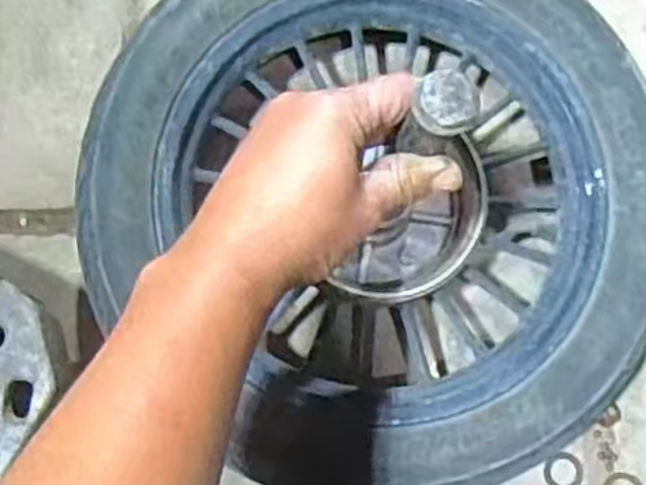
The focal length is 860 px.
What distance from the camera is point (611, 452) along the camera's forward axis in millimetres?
567

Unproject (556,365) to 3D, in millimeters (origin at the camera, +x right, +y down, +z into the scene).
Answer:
(134, 71, 500)

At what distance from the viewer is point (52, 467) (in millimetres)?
258

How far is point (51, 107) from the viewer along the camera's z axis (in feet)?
1.898

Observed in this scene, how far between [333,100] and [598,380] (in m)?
0.248

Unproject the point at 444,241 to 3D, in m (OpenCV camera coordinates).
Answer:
(0.077, 0.000, 0.555)

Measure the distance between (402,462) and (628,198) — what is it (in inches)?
8.11

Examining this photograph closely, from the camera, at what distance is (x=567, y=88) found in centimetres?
53.6

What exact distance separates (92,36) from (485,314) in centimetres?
32.7

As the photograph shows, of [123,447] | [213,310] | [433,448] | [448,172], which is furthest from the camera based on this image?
[433,448]

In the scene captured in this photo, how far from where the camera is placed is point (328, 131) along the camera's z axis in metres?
0.356

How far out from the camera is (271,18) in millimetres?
530

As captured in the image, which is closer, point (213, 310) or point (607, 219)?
point (213, 310)

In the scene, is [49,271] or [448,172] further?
[49,271]

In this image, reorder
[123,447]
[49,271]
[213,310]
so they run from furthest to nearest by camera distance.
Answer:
1. [49,271]
2. [213,310]
3. [123,447]

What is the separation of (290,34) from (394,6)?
6.6cm

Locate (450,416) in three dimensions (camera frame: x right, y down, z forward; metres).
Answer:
(0.072, 0.100, 0.493)

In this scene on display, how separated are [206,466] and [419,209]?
0.999ft

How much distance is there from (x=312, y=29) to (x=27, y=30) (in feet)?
0.657

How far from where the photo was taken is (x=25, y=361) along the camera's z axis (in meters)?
0.461

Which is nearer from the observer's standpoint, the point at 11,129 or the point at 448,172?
the point at 448,172

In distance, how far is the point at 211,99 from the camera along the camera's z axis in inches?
20.60

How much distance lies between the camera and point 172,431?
0.280 meters
